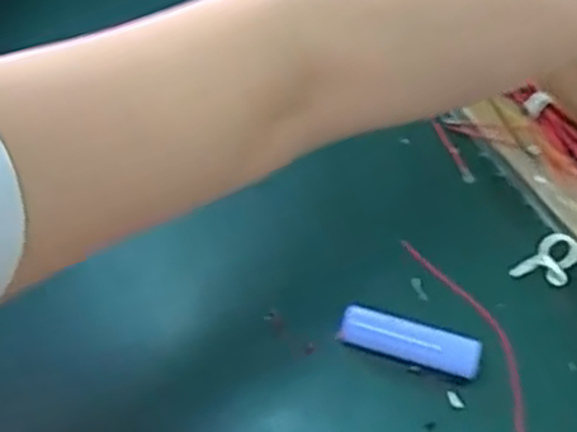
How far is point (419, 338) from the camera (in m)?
0.419
